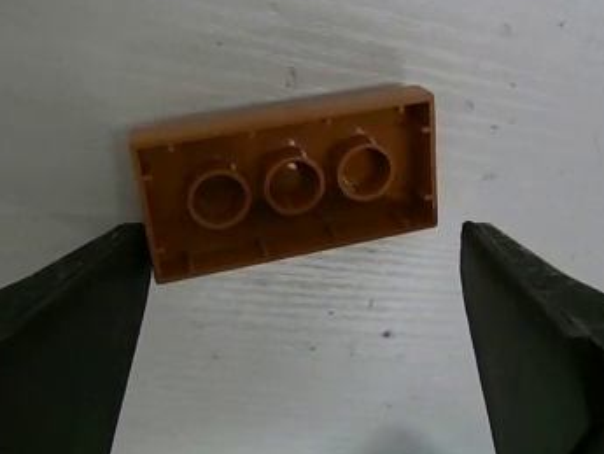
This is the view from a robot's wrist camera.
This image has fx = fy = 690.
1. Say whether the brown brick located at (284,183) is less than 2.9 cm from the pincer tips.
Yes
